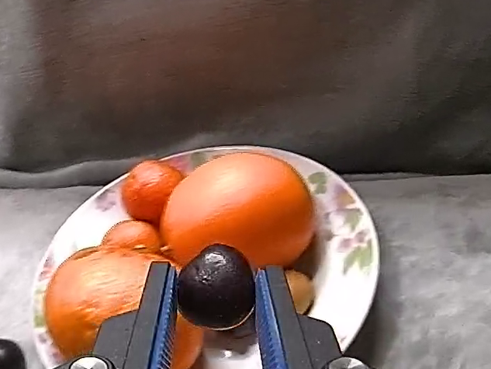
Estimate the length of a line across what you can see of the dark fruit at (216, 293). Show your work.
Actual span ~ 2.4 cm
Edges: (216, 244), (216, 329)
Span in the image = 329 - 244 = 85 px
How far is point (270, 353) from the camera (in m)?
0.089
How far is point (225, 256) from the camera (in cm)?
12.8
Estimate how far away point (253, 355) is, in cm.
20.6
